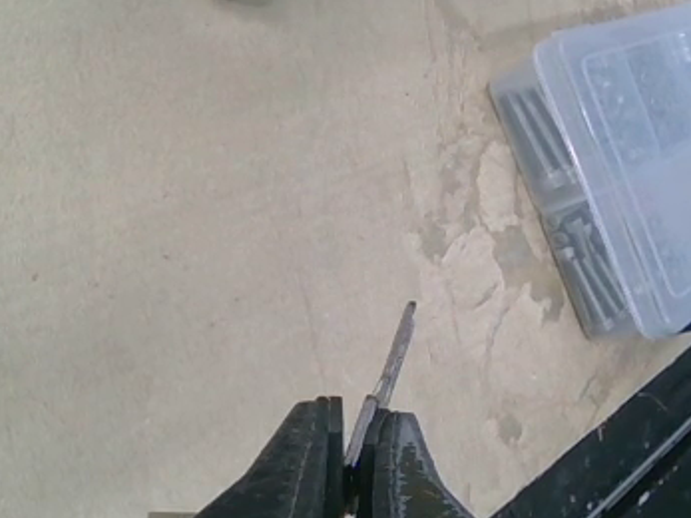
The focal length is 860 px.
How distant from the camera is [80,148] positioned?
261 mm

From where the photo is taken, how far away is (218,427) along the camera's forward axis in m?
0.27

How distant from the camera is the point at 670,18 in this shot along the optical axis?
0.41 metres

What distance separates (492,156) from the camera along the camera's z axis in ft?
1.22

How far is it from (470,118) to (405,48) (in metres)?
0.04

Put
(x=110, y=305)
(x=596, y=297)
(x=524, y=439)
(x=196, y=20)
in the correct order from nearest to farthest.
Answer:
1. (x=110, y=305)
2. (x=196, y=20)
3. (x=524, y=439)
4. (x=596, y=297)

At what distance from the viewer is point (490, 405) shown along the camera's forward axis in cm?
33.6

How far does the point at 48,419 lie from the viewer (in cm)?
23.6

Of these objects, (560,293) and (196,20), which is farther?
(560,293)

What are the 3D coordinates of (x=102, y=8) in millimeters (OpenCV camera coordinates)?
(-76, -78, 276)

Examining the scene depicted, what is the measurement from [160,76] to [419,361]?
136mm

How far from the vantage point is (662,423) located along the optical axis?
40.1cm

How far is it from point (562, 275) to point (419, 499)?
296 millimetres

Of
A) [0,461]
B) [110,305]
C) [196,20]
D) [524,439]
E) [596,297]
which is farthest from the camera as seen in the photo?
[596,297]

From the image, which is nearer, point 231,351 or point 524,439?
point 231,351

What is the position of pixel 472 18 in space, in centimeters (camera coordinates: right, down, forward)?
(5.8, -10.8, 38.5)

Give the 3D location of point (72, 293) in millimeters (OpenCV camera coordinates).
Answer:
(-77, 10, 249)

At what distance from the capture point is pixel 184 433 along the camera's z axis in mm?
258

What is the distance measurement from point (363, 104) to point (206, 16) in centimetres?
6.8

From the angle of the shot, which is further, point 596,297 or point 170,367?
point 596,297

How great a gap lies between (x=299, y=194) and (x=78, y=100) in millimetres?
80

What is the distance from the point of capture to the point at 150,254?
26.6cm
